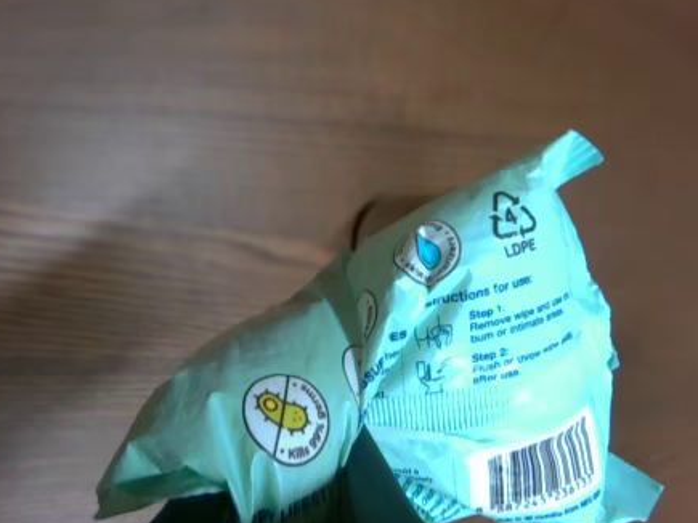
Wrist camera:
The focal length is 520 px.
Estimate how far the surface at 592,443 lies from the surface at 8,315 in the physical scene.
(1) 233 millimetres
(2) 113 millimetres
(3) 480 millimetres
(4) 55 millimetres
1
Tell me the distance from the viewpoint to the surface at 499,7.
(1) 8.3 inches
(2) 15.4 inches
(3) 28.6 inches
2
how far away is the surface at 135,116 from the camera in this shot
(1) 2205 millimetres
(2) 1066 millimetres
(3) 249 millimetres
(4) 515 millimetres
3
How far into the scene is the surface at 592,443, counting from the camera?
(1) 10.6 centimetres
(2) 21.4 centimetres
1
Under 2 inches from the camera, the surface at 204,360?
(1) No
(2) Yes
1
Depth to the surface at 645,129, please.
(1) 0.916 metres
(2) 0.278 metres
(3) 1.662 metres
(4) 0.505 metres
4
